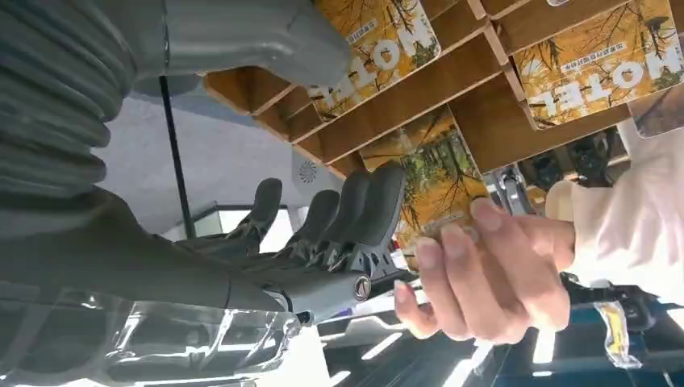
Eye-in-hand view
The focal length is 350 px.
From where the picture was taken, point column 326, row 185 is about 133 centimetres away.
